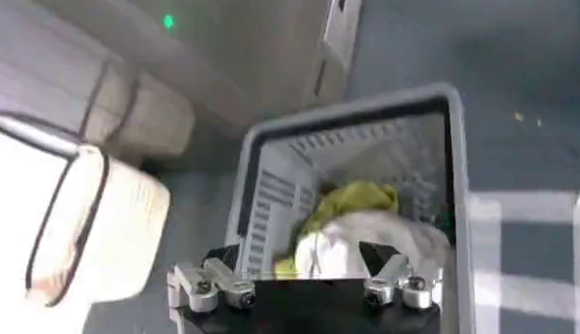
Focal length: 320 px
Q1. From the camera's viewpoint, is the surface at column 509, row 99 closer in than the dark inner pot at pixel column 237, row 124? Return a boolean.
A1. can't see any dark inner pot

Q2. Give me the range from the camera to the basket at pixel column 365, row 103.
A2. around 32.9cm

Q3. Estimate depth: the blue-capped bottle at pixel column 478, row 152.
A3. not in frame

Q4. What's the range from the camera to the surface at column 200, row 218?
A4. around 71.9cm

